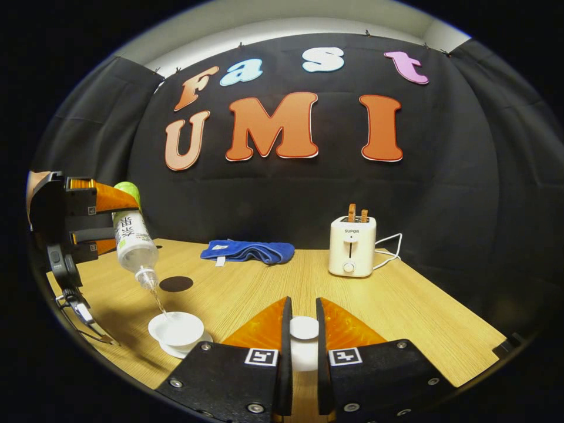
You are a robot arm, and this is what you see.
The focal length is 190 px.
Comparing the spot at pixel [292, 214] with the spot at pixel [362, 269], the nearer to the camera is the spot at pixel [362, 269].
The spot at pixel [405, 213] sits 58.0 cm from the camera.
The distance from the camera to the spot at pixel [369, 282] is 41.5 cm.
The distance from the camera to the spot at pixel [288, 181] is 69.9 cm.
